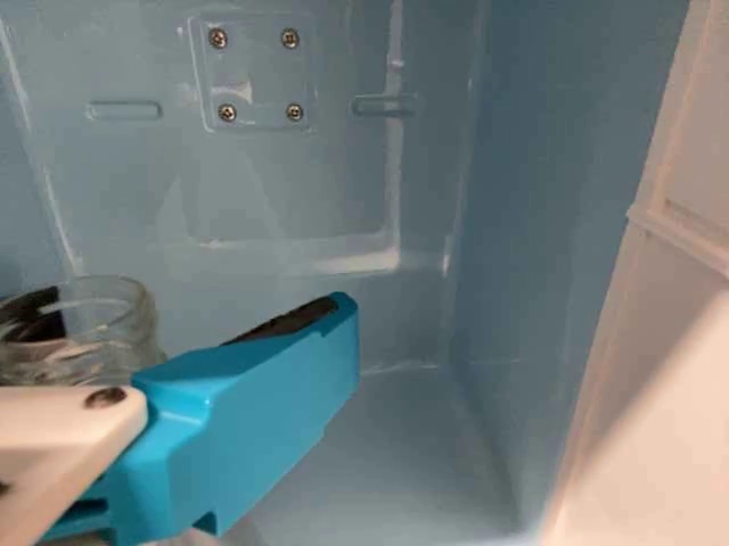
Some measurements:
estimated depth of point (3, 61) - 0.207 m
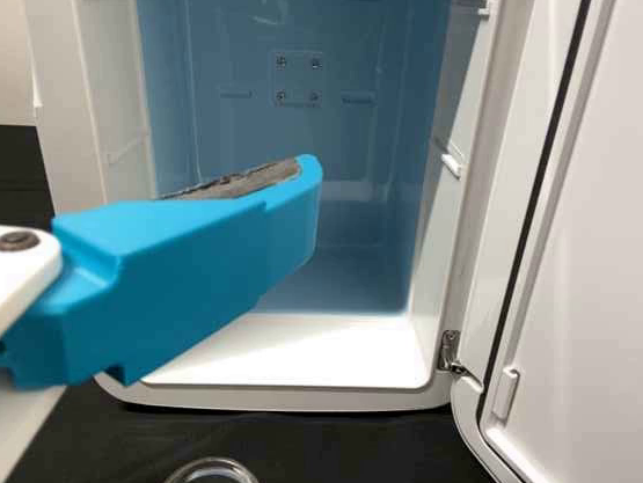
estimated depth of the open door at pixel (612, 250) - 0.240 m
